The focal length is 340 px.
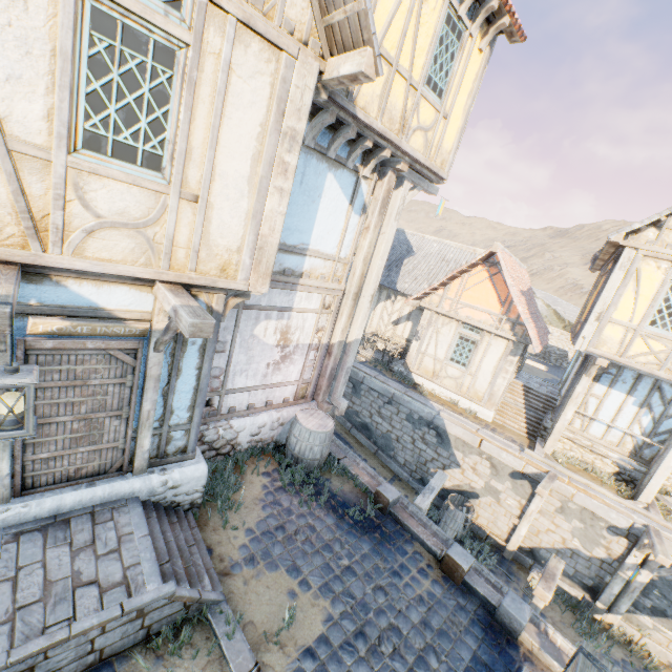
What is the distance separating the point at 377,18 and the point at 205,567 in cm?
856

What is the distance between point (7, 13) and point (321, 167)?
4244 millimetres

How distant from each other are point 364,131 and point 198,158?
3325 millimetres

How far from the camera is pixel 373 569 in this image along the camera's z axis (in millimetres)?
5750

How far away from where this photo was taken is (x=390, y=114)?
5980 mm

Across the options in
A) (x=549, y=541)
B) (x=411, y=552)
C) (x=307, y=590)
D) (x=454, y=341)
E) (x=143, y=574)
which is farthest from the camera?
(x=454, y=341)

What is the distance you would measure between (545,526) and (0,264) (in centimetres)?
1420

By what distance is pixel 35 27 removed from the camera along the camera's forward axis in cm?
275

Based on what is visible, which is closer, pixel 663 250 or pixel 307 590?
pixel 307 590

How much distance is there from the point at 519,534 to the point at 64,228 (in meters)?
13.8

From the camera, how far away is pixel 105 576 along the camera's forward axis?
386cm

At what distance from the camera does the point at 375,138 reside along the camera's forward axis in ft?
20.0

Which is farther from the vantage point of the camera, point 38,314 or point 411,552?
point 411,552

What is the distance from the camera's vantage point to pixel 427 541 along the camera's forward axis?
6469 millimetres

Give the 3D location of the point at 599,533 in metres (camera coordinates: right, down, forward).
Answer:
(7.82, 5.89, 9.99)

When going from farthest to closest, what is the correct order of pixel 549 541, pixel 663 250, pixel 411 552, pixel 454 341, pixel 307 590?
pixel 454 341 > pixel 549 541 > pixel 663 250 > pixel 411 552 > pixel 307 590

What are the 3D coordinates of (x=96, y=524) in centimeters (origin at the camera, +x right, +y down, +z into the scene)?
(-314, 246, 439)

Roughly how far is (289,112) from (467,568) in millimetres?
7580

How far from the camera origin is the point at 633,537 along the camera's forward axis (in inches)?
376

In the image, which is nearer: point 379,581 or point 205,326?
point 205,326

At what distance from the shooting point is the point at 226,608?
452 cm

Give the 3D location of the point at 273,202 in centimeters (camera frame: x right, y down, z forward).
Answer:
(-84, -181, 454)

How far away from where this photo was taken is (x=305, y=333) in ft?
24.8
